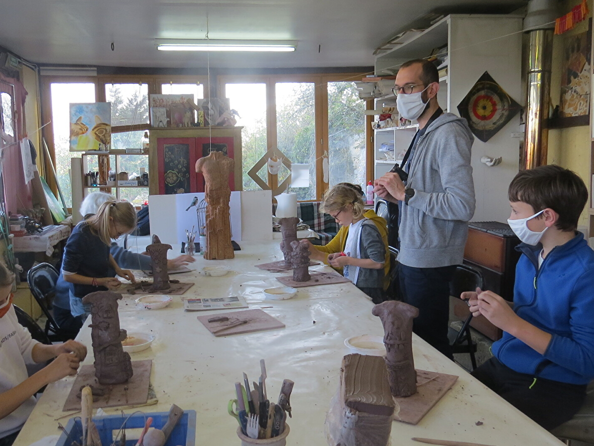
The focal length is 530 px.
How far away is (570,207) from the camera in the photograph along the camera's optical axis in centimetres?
171

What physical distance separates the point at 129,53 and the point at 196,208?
11.0 ft

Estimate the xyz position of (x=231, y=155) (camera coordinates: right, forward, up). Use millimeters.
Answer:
(-706, 5676, 730)

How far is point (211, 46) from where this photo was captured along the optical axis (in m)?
5.40

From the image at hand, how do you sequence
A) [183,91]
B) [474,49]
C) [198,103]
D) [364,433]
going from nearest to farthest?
[364,433] < [474,49] < [198,103] < [183,91]

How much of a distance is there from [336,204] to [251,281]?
27.4 inches

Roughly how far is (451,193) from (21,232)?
449 centimetres

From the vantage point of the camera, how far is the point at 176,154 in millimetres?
5619

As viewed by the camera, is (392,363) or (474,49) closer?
(392,363)

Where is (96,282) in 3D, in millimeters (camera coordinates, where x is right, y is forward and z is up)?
(-1071, 2766, -317)

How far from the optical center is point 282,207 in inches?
208

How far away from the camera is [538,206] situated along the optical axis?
1736mm

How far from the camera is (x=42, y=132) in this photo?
22.1 feet

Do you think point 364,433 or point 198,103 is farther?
point 198,103

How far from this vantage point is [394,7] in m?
4.78

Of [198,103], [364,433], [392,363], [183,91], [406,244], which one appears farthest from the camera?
[183,91]

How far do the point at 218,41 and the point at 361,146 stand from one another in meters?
2.91

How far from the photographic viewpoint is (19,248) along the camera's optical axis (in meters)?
5.18

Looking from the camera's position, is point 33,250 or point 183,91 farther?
point 183,91

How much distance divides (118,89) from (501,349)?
6331 mm

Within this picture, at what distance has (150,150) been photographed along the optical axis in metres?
5.56

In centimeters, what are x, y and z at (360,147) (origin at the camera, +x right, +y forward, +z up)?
(91, 771, 109)

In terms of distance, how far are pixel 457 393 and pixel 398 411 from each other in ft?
0.71
